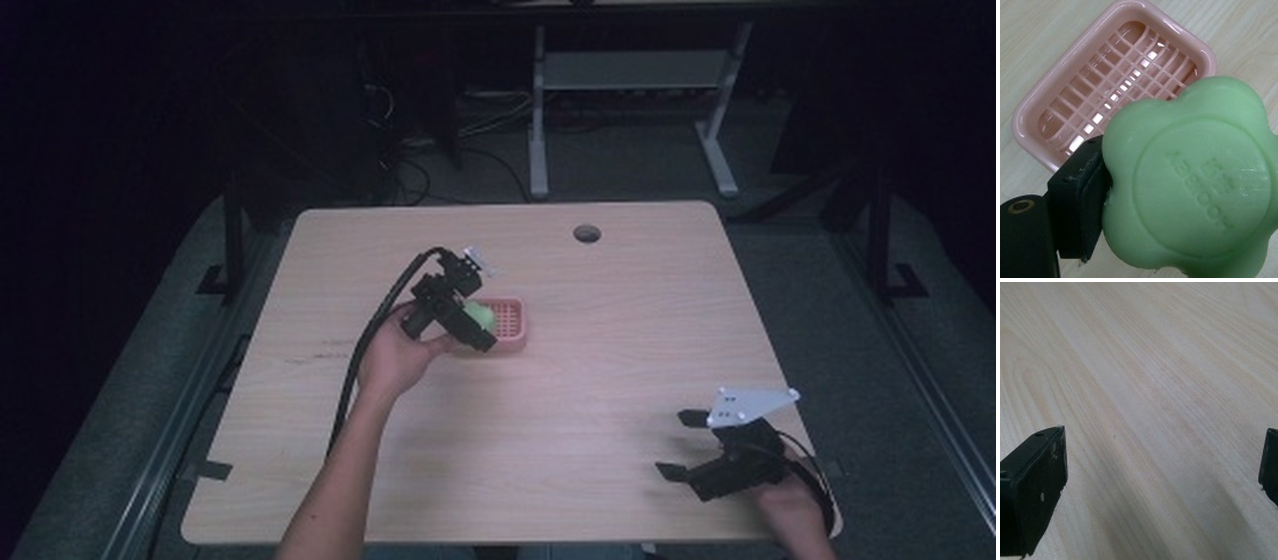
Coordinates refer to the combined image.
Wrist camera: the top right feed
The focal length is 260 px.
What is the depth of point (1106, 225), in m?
0.08
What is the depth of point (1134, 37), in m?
0.18
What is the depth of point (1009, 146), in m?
0.18
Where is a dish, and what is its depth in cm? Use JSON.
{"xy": [1057, 109], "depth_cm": 17.4}
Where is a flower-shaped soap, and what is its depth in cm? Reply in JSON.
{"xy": [1201, 180], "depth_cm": 7.1}
